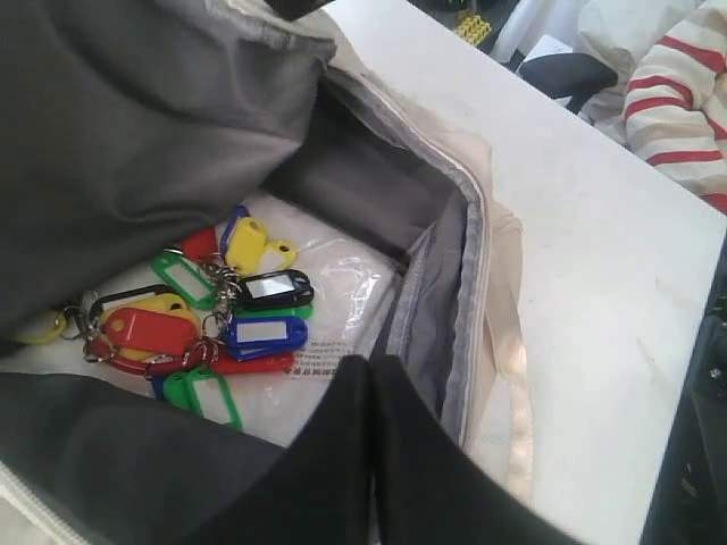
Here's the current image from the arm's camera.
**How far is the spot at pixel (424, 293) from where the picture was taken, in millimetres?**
That's 320 millimetres.

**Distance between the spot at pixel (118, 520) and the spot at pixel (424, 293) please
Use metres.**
Close to 0.186 metres.

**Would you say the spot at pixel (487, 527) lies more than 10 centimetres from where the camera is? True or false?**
false

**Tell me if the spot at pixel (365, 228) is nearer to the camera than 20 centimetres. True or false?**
false

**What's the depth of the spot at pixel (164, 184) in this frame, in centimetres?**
Around 32.7 centimetres.

